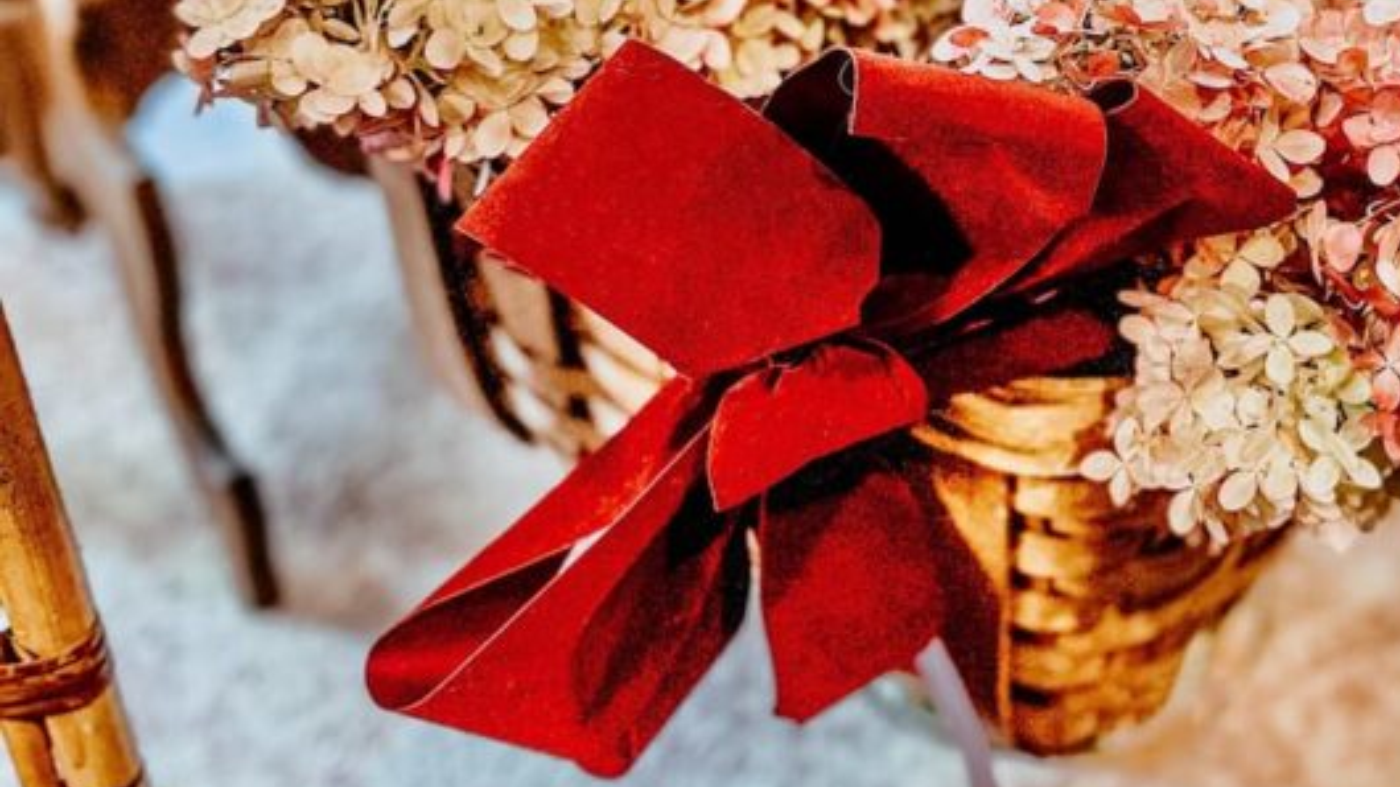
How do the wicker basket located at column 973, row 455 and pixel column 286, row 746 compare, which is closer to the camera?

the wicker basket located at column 973, row 455

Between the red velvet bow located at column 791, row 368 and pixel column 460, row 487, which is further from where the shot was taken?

pixel column 460, row 487

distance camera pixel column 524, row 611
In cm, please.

77.6cm

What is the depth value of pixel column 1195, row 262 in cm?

80.6cm

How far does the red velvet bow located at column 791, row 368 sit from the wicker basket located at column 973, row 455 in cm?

7.6cm

